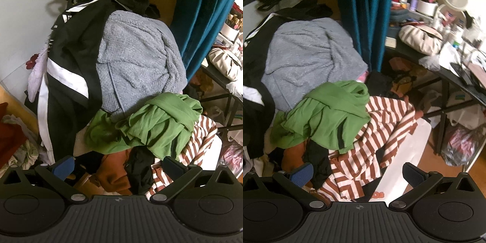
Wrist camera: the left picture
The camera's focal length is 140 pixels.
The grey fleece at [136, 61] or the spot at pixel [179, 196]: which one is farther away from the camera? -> The grey fleece at [136, 61].
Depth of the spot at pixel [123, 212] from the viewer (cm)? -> Approx. 4.9 cm.
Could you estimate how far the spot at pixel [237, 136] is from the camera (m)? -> Approx. 0.829 m.
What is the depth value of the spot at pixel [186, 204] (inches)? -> Approx. 2.0 in.
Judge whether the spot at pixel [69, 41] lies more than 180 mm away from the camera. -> Yes.
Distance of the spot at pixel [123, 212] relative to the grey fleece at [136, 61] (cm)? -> Approx. 36.9 cm.
